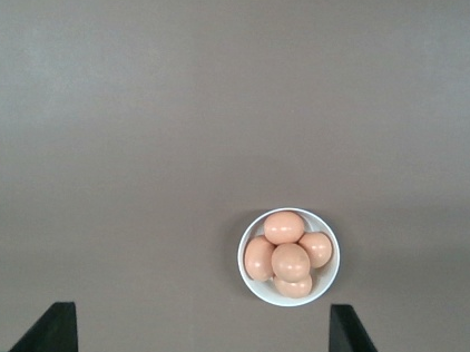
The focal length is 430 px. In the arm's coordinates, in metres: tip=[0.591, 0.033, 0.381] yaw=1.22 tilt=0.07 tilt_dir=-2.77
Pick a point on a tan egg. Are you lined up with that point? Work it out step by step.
Tan egg: at (315, 243)
Where the gripper would land: (238, 185)
Gap right in the image: about 0.090 m
Gap up in the image: about -0.064 m
Image right, in the arm's axes = (cos(yaw), sin(yaw)) = (cos(1.22), sin(1.22)) = (0.344, 0.939)
Image up, in the arm's axes = (-sin(yaw), cos(yaw)) = (-0.939, 0.344)
Move = gap right * image right + gap up * image up = 0.090 * (0.344, 0.939) + (-0.064) * (-0.939, 0.344) = (0.091, 0.062) m
Target = tip + move = (0.591, 0.033) + (0.091, 0.062) = (0.682, 0.095) m
Distance to move = sqrt(0.091^2 + 0.062^2) = 0.110 m
Lined up (within 0.02 m)? 0.110 >= 0.02, so no
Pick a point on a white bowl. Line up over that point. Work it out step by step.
White bowl: at (323, 276)
Where the gripper would land: (238, 185)
Gap right in the image: about 0.102 m
Gap up in the image: about -0.107 m
Image right, in the arm's axes = (cos(yaw), sin(yaw)) = (cos(1.22), sin(1.22)) = (0.344, 0.939)
Image up, in the arm's axes = (-sin(yaw), cos(yaw)) = (-0.939, 0.344)
Move = gap right * image right + gap up * image up = 0.102 * (0.344, 0.939) + (-0.107) * (-0.939, 0.344) = (0.136, 0.059) m
Target = tip + move = (0.591, 0.033) + (0.136, 0.059) = (0.727, 0.092) m
Distance to move = sqrt(0.136^2 + 0.059^2) = 0.148 m
Lined up to begin with (within 0.02 m)? 0.148 >= 0.02, so no
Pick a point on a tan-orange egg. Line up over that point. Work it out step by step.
Tan-orange egg: at (297, 289)
Where the gripper would land: (238, 185)
Gap right in the image: about 0.069 m
Gap up in the image: about -0.115 m
Image right, in the arm's axes = (cos(yaw), sin(yaw)) = (cos(1.22), sin(1.22)) = (0.344, 0.939)
Image up, in the arm's axes = (-sin(yaw), cos(yaw)) = (-0.939, 0.344)
Move = gap right * image right + gap up * image up = 0.069 * (0.344, 0.939) + (-0.115) * (-0.939, 0.344) = (0.132, 0.025) m
Target = tip + move = (0.591, 0.033) + (0.132, 0.025) = (0.723, 0.058) m
Distance to move = sqrt(0.132^2 + 0.025^2) = 0.134 m
Lined up to begin with (within 0.02 m)? 0.134 >= 0.02, so no
